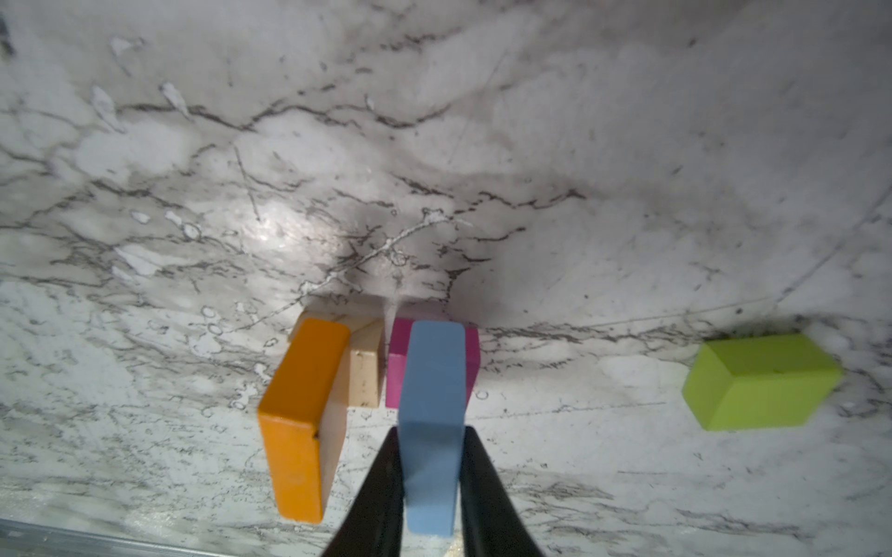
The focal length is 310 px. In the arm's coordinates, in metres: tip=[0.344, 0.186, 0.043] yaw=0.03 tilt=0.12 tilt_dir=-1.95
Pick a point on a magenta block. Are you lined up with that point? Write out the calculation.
Magenta block: at (401, 331)
Spot straight below the gripper: (429, 446)
Gap right in the picture ≈ -0.010 m
Gap up in the picture ≈ 0.020 m
Picture right, in the arm's axes = (cos(yaw), sin(yaw)) = (cos(0.03), sin(0.03)) = (1.000, 0.030)
Picture up, in the arm's axes = (-sin(yaw), cos(yaw)) = (-0.030, 1.000)
Move = gap right · picture right + gap up · picture up = -0.010 · (1.000, 0.030) + 0.020 · (-0.030, 1.000) = (-0.011, 0.020) m
Goal = tip + move = (0.344, 0.186) + (-0.011, 0.020) = (0.333, 0.206) m
Length of the move = √((-0.011)² + 0.020²) = 0.023 m
Lined up (within 0.02 m)? 0.023 ≥ 0.02, so no
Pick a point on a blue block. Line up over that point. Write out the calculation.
Blue block: at (432, 401)
Spot straight below the gripper: (429, 446)
Gap right in the picture ≈ 0.001 m
Gap up in the picture ≈ 0.033 m
Picture right, in the arm's axes = (cos(yaw), sin(yaw)) = (cos(0.03), sin(0.03)) = (1.000, 0.030)
Picture up, in the arm's axes = (-sin(yaw), cos(yaw)) = (-0.030, 1.000)
Move = gap right · picture right + gap up · picture up = 0.001 · (1.000, 0.030) + 0.033 · (-0.030, 1.000) = (0.000, 0.033) m
Goal = tip + move = (0.344, 0.186) + (0.000, 0.033) = (0.344, 0.219) m
Length of the move = √(0.000² + 0.033²) = 0.033 m
Lined up already (within 0.02 m)? 0.033 ≥ 0.02, so no
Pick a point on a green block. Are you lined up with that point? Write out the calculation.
Green block: at (757, 381)
Spot straight below the gripper: (429, 446)
Gap right in the picture ≈ 0.101 m
Gap up in the picture ≈ 0.014 m
Picture right, in the arm's axes = (cos(yaw), sin(yaw)) = (cos(0.03), sin(0.03)) = (1.000, 0.030)
Picture up, in the arm's axes = (-sin(yaw), cos(yaw)) = (-0.030, 1.000)
Move = gap right · picture right + gap up · picture up = 0.101 · (1.000, 0.030) + 0.014 · (-0.030, 1.000) = (0.101, 0.017) m
Goal = tip + move = (0.344, 0.186) + (0.101, 0.017) = (0.445, 0.203) m
Length of the move = √(0.101² + 0.017²) = 0.102 m
Lined up (within 0.02 m)? 0.102 ≥ 0.02, so no
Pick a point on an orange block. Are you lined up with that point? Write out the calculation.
Orange block: at (302, 412)
Spot straight below the gripper: (429, 446)
Gap right in the picture ≈ -0.028 m
Gap up in the picture ≈ 0.030 m
Picture right, in the arm's axes = (cos(yaw), sin(yaw)) = (cos(0.03), sin(0.03)) = (1.000, 0.030)
Picture up, in the arm's axes = (-sin(yaw), cos(yaw)) = (-0.030, 1.000)
Move = gap right · picture right + gap up · picture up = -0.028 · (1.000, 0.030) + 0.030 · (-0.030, 1.000) = (-0.029, 0.029) m
Goal = tip + move = (0.344, 0.186) + (-0.029, 0.029) = (0.315, 0.215) m
Length of the move = √((-0.029)² + 0.029²) = 0.041 m
Lined up (within 0.02 m)? 0.041 ≥ 0.02, so no
